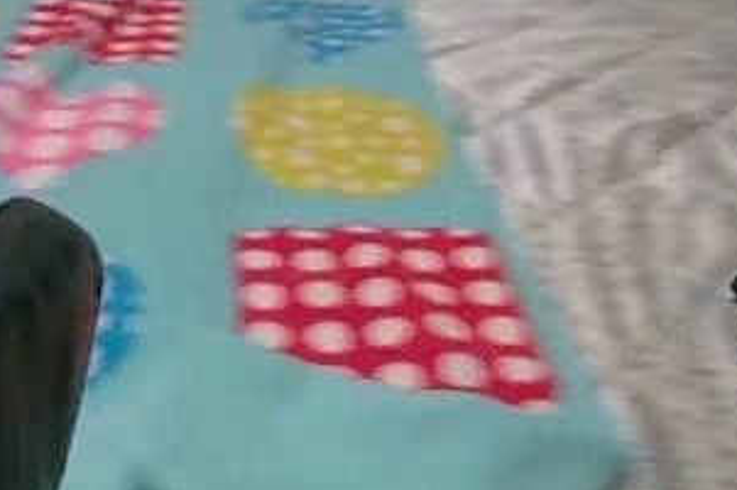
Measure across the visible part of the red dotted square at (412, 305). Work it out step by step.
Actual size ≈ 14.5 cm
Opposite edges: (235, 278), (533, 324)
Size in the image = √((533 - 235)² + (324 - 278)²) = 302 px
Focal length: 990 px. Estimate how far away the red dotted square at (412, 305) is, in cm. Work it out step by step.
Depth = focal length · actual size / size in the image = 990 · 14.5 / 302 = 47.5 cm
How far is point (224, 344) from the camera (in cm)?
43.4
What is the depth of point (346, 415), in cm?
39.8
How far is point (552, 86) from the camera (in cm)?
72.9
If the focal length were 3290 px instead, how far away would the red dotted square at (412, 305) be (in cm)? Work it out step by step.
Depth = focal length · actual size / size in the image = 3290 · 14.5 / 302 = 158.0 cm
